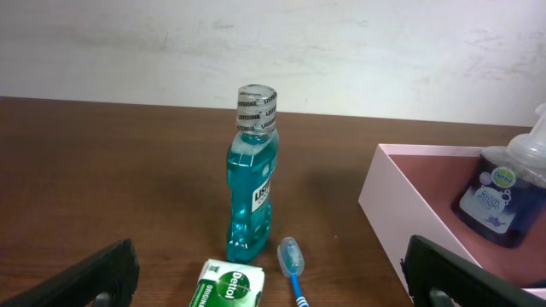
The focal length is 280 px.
Question: What distance along the pointing axis separates the jaws from the green-and-white soap pack? [mm] Number only.
Answer: 87

Question: Tell me if the tool tip is pointed at the teal mouthwash bottle at (254, 145) with no more than 40 millimetres of miss. Yes or no?
Answer: Yes

Question: Tool tip moves 80 millimetres along its heading. Still short of the teal mouthwash bottle at (254, 145) afterwards? Yes or no?
Answer: Yes

Question: What's the approach-axis offset to the toothbrush from the fingertips? [mm] Number only.
Answer: 134

Question: Camera view: the toothbrush left or right of the gripper?
Answer: right

Question: In the wrist camera, up or down from the end effector centerline, how far is the toothbrush? [mm] Number only. Positive means up.
Answer: -138

Question: What left-right and up-down translation of the end effector aligns it with the green-and-white soap pack, leaving depth alone? [mm] Number only. Use signs: + is right and up.
Answer: [-35, -126]

